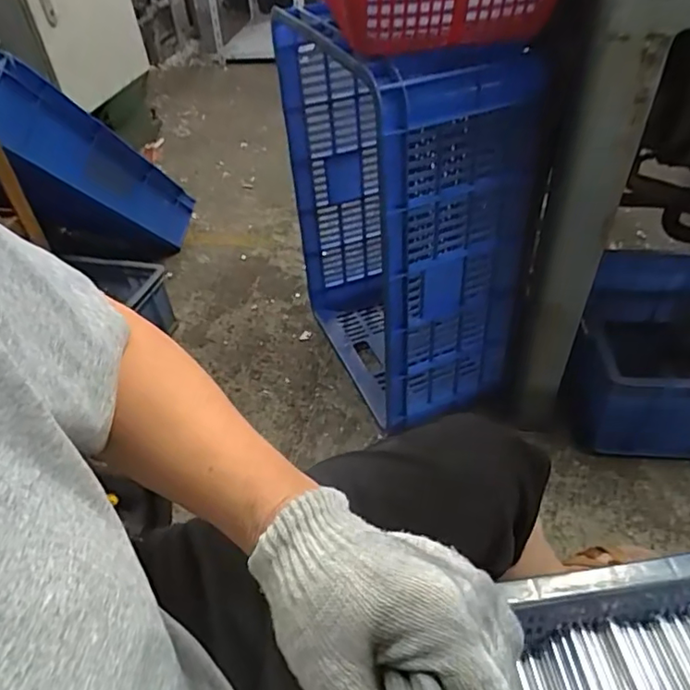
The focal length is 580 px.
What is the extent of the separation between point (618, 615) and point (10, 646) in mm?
435

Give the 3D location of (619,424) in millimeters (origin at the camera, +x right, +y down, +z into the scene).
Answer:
(436, 126, 920)

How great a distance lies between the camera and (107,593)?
20.7 centimetres

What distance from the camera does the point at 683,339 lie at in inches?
43.71

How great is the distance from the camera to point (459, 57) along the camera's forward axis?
25.51 inches

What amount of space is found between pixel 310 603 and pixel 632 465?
0.872 metres

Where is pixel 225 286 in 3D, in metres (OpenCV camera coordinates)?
(-0.303, -0.148, 1.455)

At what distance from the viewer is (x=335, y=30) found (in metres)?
0.753

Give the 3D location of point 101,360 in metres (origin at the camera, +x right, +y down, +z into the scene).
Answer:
(-0.121, 0.008, 0.283)

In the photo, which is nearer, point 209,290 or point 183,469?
point 183,469

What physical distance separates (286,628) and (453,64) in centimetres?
61.1

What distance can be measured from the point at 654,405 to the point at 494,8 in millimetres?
605

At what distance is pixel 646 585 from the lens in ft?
1.407

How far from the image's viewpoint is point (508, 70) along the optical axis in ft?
2.230

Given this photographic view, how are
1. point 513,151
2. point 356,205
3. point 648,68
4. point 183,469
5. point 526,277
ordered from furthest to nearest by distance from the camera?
point 356,205 > point 526,277 > point 513,151 > point 648,68 > point 183,469

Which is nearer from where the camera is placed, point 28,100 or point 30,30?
point 28,100

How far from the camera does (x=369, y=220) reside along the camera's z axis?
3.846ft

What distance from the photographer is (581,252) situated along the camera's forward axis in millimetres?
796

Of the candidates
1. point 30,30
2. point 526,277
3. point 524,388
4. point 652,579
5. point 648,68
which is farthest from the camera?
point 30,30

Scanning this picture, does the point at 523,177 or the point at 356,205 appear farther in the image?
the point at 356,205

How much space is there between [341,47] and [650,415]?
2.285 ft

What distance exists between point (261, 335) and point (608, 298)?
72.7 cm

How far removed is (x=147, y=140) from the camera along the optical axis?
2037mm
